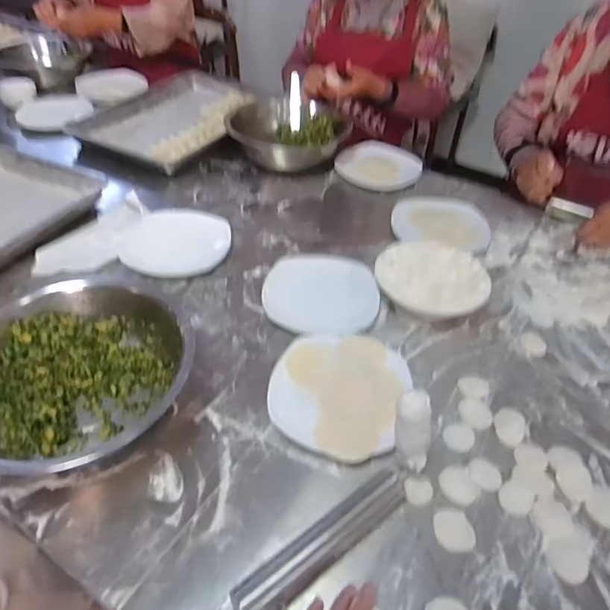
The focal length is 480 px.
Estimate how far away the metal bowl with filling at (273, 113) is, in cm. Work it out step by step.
Opposite edges: (225, 120), (339, 147)
Actual span ≈ 28.4 cm
Span in pixels = √((339 − 225)² + (147 − 120)²) = 117 px
Depth = focal length × actual span / span in pixels = 480 × 28.4 / 117 = 116.5 cm
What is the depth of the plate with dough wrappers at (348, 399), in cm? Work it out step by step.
Opposite edges: (267, 387), (413, 387)
Actual span ≈ 19.3 cm
Span in pixels = 413 − 267 = 146 px
Depth = focal length × actual span / span in pixels = 480 × 19.3 / 146 = 63.5 cm
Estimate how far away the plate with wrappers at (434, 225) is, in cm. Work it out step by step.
Opposite edges: (391, 214), (491, 231)
Actual span ≈ 20.3 cm
Span in pixels = √((491 − 391)² + (231 − 214)²) = 101 px
Depth = focal length × actual span / span in pixels = 480 × 20.3 / 101 = 96.5 cm
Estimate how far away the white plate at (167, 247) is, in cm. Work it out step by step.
Opposite edges: (119, 244), (231, 244)
Actual span ≈ 20.3 cm
Span in pixels = 231 − 119 = 112 px
Depth = focal length × actual span / span in pixels = 480 × 20.3 / 112 = 87.0 cm
